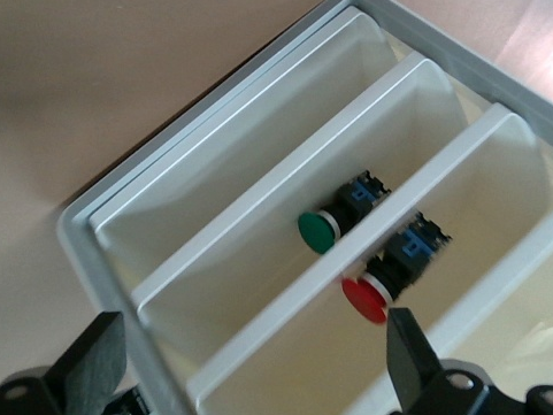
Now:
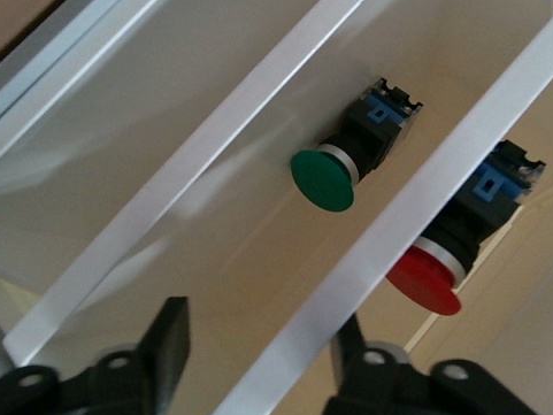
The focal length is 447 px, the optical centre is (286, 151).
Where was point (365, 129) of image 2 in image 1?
[347, 203]
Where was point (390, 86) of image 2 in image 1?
[371, 176]
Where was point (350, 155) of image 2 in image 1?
[336, 219]
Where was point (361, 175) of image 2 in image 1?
[342, 233]
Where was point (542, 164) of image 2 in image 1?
[449, 238]
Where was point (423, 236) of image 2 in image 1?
[368, 271]
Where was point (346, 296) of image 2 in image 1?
[307, 288]
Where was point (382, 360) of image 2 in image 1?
on the gripper
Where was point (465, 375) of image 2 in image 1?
on the gripper
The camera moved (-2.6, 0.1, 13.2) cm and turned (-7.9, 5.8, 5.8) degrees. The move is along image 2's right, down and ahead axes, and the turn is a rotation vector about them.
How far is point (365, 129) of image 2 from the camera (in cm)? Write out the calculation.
Match in image 1: (347, 203)
Lens distortion: small
Corrected for the turn = (347, 203) rotated by (7.9, -5.8, -5.8) degrees = (303, 137)
Disparity in x = 303 - 365 = -62 px
Pixels from centre = 303 - 286 = 17 px
Depth = (focal length · move right - pixels from centre · move ahead) / disparity = (447 · (-2.6) - 17 · 13.2) / (-62) = (-1162.2 - 224.4) / (-62) = -1386.6 / (-62) = 22.4 cm
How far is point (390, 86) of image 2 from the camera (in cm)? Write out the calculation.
Match in image 1: (371, 176)
Lens distortion: small
Corrected for the turn = (371, 176) rotated by (7.9, -5.8, -5.8) degrees = (324, 108)
Disparity in x = 324 - 390 = -66 px
Pixels from centre = 324 - 286 = 38 px
Depth = (focal length · move right - pixels from centre · move ahead) / disparity = (447 · (-2.6) - 38 · 13.2) / (-66) = (-1162.2 - 501.6) / (-66) = -1663.8 / (-66) = 25.2 cm
